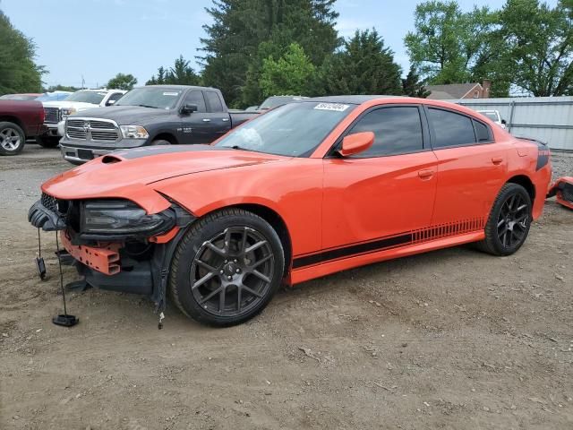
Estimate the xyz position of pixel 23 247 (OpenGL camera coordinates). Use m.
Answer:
(-2.61, -0.33, -5.02)

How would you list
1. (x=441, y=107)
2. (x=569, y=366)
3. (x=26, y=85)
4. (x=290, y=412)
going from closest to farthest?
(x=290, y=412) < (x=569, y=366) < (x=441, y=107) < (x=26, y=85)

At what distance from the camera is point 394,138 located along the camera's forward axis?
168 inches

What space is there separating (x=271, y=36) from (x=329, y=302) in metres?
48.6

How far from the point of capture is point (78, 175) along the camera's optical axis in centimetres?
349

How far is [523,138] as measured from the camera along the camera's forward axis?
5.64m

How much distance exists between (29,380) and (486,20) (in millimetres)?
71058

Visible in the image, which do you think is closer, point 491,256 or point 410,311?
point 410,311

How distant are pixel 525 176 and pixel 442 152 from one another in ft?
4.37

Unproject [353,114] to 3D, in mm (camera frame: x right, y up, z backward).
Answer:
(532, 804, -4027)

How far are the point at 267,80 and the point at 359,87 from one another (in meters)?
21.5

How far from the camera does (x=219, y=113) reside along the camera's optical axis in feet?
33.6

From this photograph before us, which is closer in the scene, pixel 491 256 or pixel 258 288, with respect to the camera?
pixel 258 288

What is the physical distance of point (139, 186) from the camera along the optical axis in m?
3.08

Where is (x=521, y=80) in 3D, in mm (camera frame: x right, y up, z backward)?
(27920, 16007, -59938)

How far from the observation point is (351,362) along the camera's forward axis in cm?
303

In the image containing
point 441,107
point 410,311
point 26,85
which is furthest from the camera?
point 26,85

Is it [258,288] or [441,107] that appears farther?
[441,107]

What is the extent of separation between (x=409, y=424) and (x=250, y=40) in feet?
195

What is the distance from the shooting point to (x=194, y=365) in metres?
2.93

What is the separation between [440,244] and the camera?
180 inches

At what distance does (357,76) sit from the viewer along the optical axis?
2155 cm

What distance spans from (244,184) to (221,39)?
61.0m
